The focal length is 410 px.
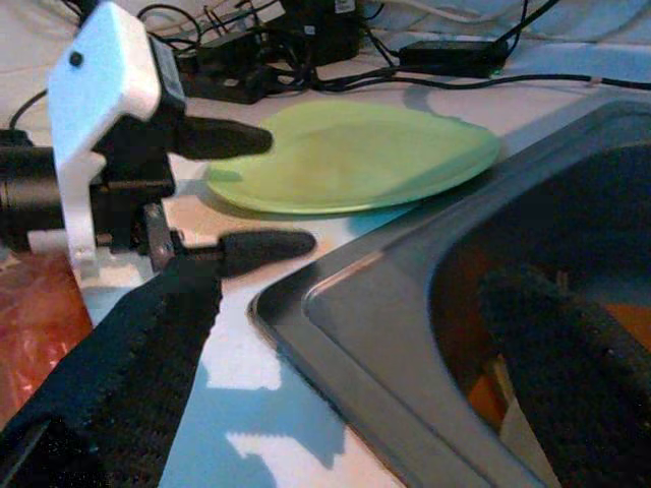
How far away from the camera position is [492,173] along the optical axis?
0.995ft

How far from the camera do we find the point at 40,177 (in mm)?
167

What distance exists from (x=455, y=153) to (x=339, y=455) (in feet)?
0.786

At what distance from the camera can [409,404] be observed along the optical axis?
160 millimetres

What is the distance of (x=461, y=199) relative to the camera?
27.6 centimetres

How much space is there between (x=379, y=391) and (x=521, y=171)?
0.224 m

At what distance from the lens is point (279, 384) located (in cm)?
17.6

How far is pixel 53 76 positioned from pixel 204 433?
15.3 cm

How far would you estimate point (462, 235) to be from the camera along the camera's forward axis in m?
0.252

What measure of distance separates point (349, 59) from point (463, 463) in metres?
0.644

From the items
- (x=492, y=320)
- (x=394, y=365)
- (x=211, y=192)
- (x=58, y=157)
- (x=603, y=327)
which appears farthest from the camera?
(x=211, y=192)

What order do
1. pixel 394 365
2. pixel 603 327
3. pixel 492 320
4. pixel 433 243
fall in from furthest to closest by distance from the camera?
1. pixel 433 243
2. pixel 394 365
3. pixel 492 320
4. pixel 603 327

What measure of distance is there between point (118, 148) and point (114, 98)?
22mm

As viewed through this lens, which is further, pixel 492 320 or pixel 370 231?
pixel 370 231

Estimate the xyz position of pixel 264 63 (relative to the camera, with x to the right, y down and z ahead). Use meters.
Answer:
(-0.082, -0.257, 0.581)

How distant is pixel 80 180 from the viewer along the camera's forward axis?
6.21 inches

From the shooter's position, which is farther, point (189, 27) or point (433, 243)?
point (189, 27)

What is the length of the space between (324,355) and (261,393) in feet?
0.103

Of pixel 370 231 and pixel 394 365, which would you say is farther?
pixel 370 231

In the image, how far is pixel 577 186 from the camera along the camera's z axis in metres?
0.326

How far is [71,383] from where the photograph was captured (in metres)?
0.059

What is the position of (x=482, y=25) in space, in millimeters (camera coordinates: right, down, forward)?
(205, -277, 513)

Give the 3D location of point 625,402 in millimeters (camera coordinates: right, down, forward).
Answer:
(45, 24, 60)
